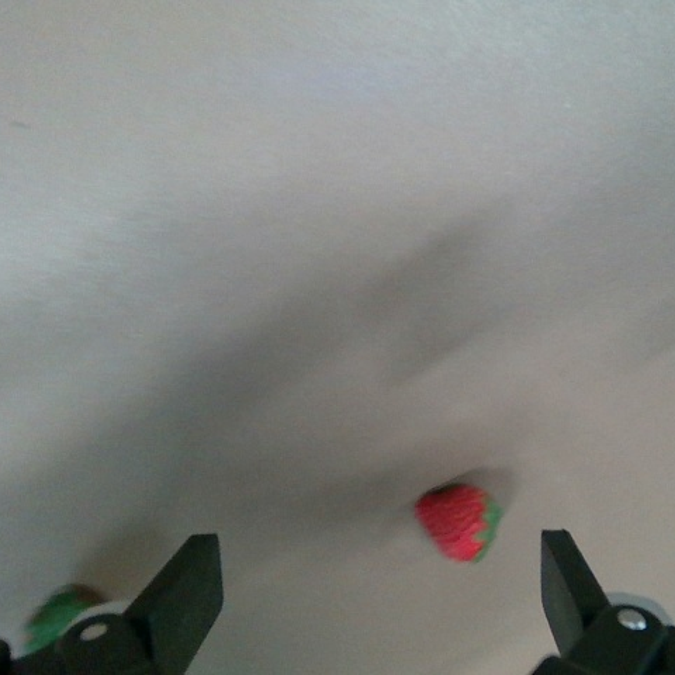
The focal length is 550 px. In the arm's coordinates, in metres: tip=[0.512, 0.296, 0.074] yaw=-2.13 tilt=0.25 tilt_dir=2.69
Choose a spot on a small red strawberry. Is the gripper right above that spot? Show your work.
Small red strawberry: pixel (460, 516)
Going straight down, the gripper lands at: (386, 415)
Offset right in the image: about 0.031 m
Offset up in the image: about -0.041 m
Image right, in the arm's axes = (cos(yaw), sin(yaw)) = (cos(-2.13), sin(-2.13)) = (-0.531, -0.848)
Image up, in the arm's axes = (-sin(yaw), cos(yaw)) = (0.848, -0.531)
Move = offset right * image right + offset up * image up = 0.031 * (-0.531, -0.848) + (-0.041) * (0.848, -0.531) = (-0.051, -0.005) m
Target = tip + move = (0.512, 0.296) + (-0.051, -0.005) = (0.461, 0.291) m
Distance to move = sqrt((-0.051)^2 + (-0.005)^2) = 0.051 m
Lined up (within 0.02 m)? 0.051 >= 0.02, so no
